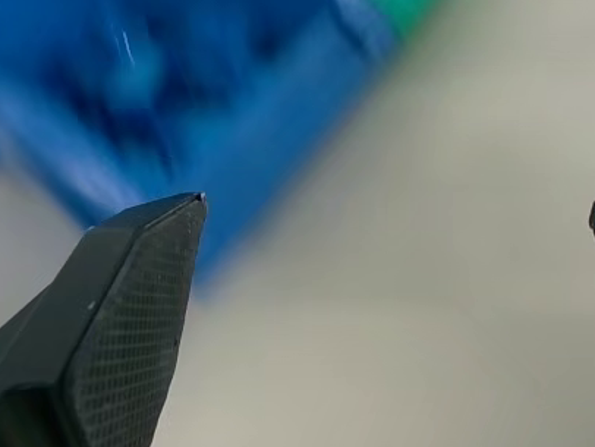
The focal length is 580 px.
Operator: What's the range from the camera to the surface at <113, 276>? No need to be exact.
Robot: 0.07 m
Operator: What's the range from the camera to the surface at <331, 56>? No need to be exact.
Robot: 0.20 m
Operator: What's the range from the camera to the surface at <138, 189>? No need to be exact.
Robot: 0.17 m
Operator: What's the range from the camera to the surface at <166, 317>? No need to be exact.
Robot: 0.08 m
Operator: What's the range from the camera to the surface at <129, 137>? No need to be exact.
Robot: 0.25 m
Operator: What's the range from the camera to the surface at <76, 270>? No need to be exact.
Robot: 0.07 m
